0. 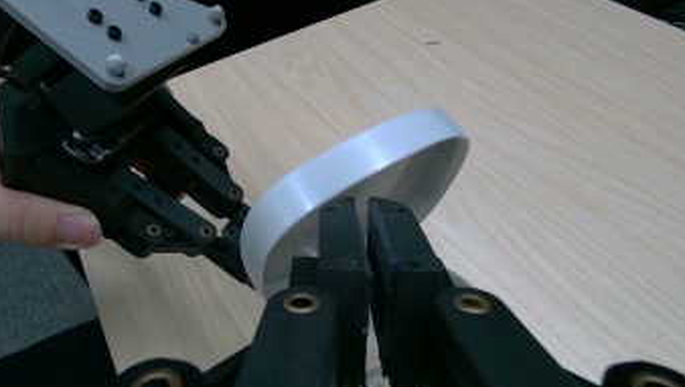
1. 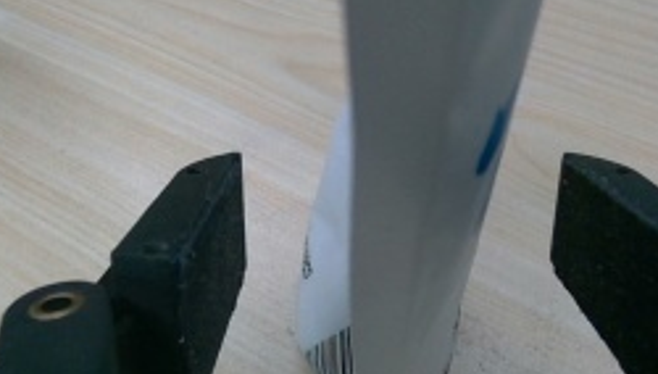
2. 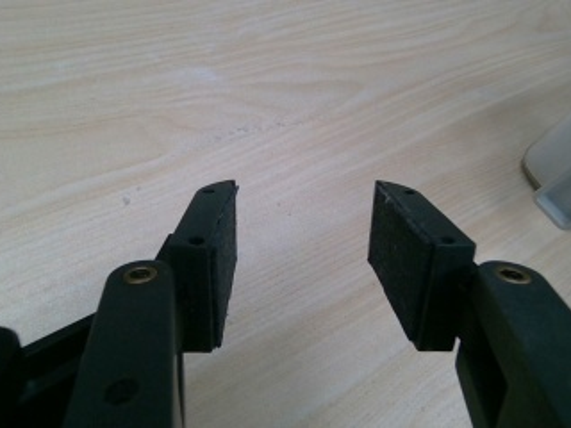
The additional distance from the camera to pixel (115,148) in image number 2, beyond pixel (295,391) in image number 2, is 36 mm.
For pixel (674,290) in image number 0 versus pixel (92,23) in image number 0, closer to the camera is pixel (92,23) in image number 0.
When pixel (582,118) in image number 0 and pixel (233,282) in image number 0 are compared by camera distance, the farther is pixel (582,118) in image number 0.
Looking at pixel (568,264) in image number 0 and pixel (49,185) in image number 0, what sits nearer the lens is pixel (49,185) in image number 0.
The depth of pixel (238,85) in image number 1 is 221 mm.
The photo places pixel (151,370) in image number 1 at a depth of 70 mm.
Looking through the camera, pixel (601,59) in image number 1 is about 234 mm away.
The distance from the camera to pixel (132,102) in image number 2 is 189 mm.
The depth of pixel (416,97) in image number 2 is 240 mm.
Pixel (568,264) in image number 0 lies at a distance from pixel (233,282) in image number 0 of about 221 mm.
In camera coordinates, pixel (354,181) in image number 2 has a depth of 194 mm.
